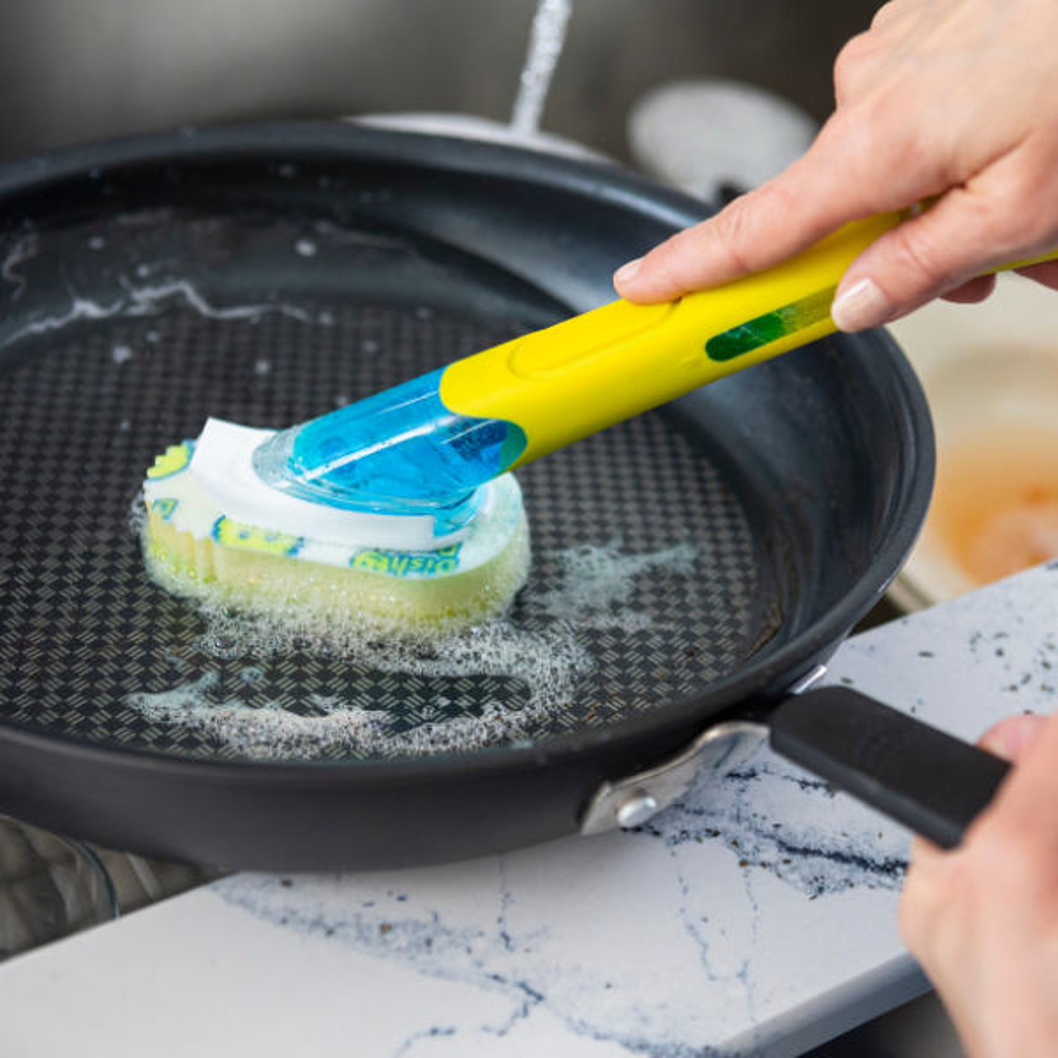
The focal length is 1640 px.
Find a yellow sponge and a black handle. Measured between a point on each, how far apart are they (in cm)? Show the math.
Yellow sponge: pixel (330, 568), depth ≈ 42.0 cm
Black handle: pixel (887, 760), depth ≈ 31.8 cm
Offset across the image ≈ 12.5 cm
Depth offset = 42.0 - 31.8 = 10.2 cm
Straight-line distance = sqrt(offset across the image^2 + depth offset^2) = sqrt(12.5^2 + 10.2^2) = 16.1 cm
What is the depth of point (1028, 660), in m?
0.468
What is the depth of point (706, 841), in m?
0.413
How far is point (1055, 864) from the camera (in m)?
0.277
